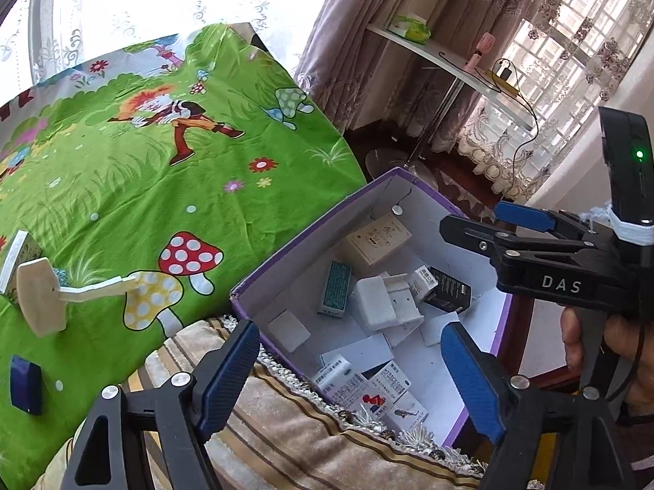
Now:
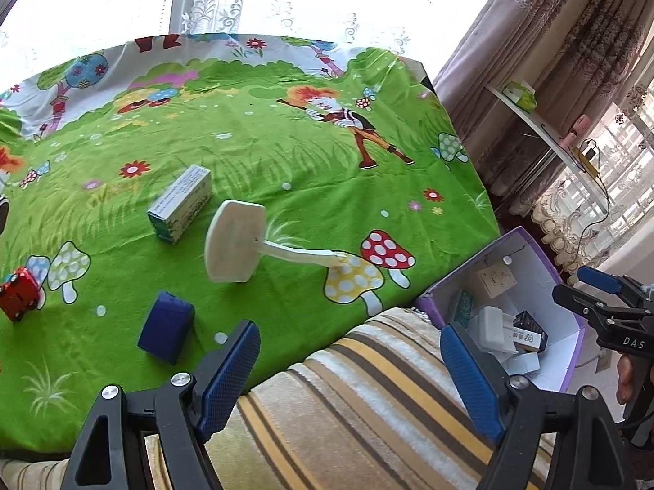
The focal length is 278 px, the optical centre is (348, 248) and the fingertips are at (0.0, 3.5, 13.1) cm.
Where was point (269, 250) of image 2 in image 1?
[65, 296]
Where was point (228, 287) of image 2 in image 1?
[55, 337]
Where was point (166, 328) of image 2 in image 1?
[21, 386]
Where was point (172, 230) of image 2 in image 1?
[14, 299]
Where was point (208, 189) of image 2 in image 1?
[33, 248]
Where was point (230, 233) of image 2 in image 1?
[35, 291]
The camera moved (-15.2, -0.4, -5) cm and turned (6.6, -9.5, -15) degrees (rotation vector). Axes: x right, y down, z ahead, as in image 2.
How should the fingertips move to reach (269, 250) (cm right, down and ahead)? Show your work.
Same point in image 1: (65, 296)
Lens distortion: too large to triangulate
Estimated depth ~ 22.1 cm
Right of the camera ~ -6.5 cm
Down from the camera ~ 0.2 cm
Offset = (right, down, depth) - fingertips = (-6.5, 0.2, 22.1) - (0.0, 3.5, 13.1) = (-6.5, -3.3, 9.0) cm
Between the fingers? no
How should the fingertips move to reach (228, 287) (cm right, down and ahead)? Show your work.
Same point in image 1: (55, 337)
Lens distortion: too large to triangulate
Estimated depth ~ 21.8 cm
Right of the camera ~ -10.2 cm
Down from the camera ~ 3.3 cm
Offset = (right, down, depth) - fingertips = (-10.2, 3.3, 21.8) - (0.0, 3.5, 13.1) = (-10.2, -0.2, 8.7) cm
Between the fingers? no
